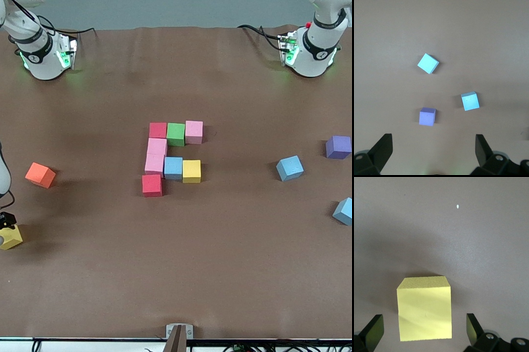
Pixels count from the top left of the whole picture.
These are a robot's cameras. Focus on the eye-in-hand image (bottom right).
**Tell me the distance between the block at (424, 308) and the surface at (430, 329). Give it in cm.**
2.6 centimetres

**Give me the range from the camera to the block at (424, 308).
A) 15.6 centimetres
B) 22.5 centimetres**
A) 15.6 centimetres

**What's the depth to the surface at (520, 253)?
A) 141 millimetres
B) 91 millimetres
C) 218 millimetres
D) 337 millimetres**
C) 218 millimetres

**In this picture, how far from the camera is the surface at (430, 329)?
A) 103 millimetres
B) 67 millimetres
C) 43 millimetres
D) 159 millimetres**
D) 159 millimetres

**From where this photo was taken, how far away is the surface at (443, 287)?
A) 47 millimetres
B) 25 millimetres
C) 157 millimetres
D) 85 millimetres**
C) 157 millimetres

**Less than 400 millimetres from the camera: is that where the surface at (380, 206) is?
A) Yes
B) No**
A) Yes

